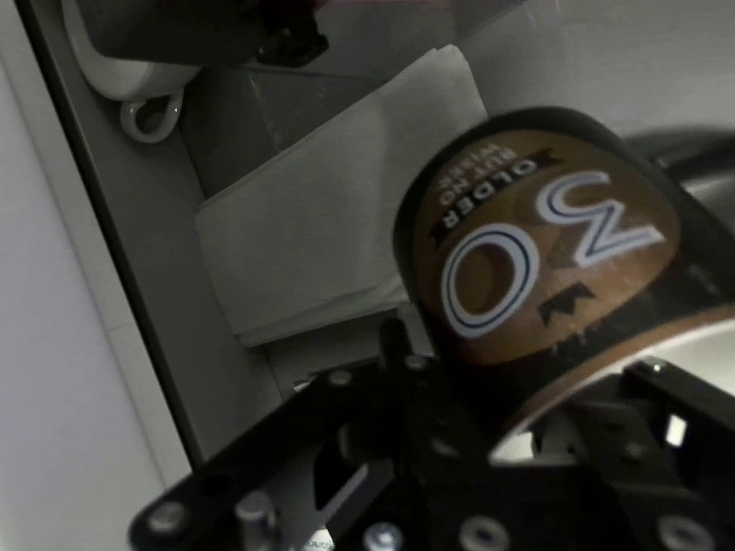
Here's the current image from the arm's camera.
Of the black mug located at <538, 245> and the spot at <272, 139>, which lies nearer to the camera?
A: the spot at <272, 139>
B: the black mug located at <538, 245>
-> B
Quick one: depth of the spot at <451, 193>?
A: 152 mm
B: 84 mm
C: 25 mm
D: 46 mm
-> A
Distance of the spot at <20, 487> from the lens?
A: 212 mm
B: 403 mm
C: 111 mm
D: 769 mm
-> C
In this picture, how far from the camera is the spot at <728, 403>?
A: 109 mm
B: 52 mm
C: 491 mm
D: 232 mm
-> A
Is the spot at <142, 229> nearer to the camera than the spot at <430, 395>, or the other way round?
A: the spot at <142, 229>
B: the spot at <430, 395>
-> B
